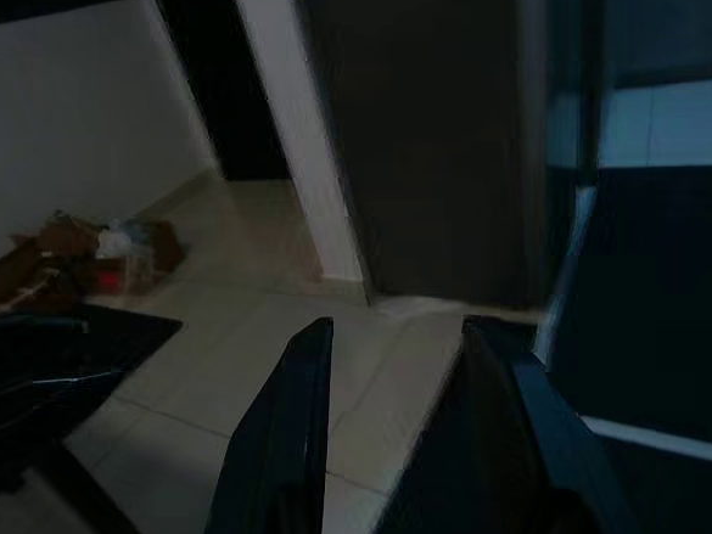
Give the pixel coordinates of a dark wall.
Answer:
(429,128)

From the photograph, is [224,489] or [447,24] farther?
[447,24]

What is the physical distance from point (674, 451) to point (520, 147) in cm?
60.6

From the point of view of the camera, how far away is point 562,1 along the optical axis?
0.972 metres

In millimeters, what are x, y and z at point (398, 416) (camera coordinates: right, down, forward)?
(88, 308, 1027)

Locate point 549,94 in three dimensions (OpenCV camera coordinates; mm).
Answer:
(363, -324, 944)

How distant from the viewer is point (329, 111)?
3.686 ft

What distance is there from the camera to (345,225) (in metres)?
1.308

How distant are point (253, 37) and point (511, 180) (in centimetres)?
63.6

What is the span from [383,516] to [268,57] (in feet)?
3.148

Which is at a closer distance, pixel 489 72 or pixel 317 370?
pixel 317 370

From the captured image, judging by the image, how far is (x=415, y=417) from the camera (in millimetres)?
1014

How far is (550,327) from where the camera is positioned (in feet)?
3.751

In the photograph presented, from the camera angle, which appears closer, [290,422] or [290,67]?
[290,422]

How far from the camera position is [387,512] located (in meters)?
0.863

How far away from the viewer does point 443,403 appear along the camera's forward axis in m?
1.029

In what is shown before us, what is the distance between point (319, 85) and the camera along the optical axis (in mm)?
1096

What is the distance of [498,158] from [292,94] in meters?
0.481
